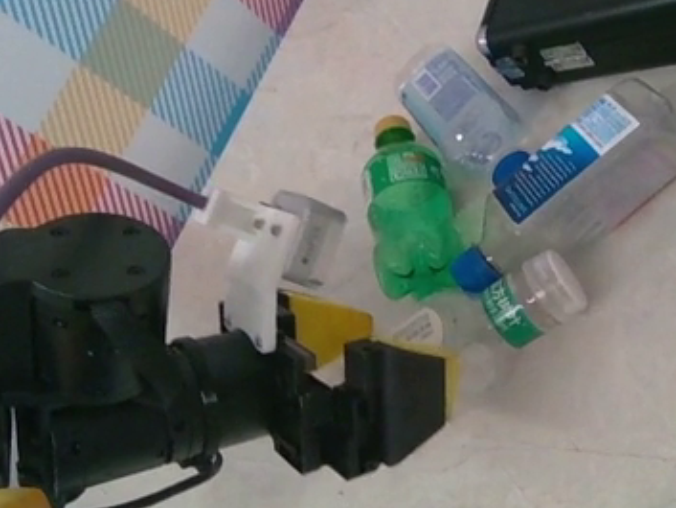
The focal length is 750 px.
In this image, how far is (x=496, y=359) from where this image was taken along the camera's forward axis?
463 millimetres

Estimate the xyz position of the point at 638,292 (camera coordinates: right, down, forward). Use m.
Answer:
(0.172, 0.022, 0.415)

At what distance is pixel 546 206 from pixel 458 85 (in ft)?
0.46

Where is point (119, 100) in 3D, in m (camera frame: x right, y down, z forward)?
(-0.231, -0.164, 0.828)

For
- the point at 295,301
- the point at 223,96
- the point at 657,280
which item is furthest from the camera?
the point at 223,96

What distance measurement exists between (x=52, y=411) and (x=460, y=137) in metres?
0.31

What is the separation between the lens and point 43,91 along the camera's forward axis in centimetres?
77.9

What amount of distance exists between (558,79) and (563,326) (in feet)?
0.60

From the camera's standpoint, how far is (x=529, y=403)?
1.424 feet

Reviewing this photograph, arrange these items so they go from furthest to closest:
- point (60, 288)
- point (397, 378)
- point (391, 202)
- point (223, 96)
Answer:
point (223, 96), point (391, 202), point (397, 378), point (60, 288)

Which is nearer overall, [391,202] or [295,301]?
[295,301]

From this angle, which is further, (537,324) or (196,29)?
(196,29)

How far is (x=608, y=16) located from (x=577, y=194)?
11.8 cm

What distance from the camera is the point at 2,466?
12.32 inches

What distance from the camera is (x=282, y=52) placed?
85.8 centimetres

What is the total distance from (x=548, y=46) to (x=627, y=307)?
183 mm

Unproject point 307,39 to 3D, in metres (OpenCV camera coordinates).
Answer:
(-0.033, -0.237, 0.833)

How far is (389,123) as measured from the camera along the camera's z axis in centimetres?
57.9

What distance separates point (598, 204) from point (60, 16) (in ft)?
1.95

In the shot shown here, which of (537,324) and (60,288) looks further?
(537,324)

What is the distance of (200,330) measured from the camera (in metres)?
0.71

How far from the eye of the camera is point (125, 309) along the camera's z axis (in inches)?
11.43

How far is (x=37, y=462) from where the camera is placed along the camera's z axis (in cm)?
32.1
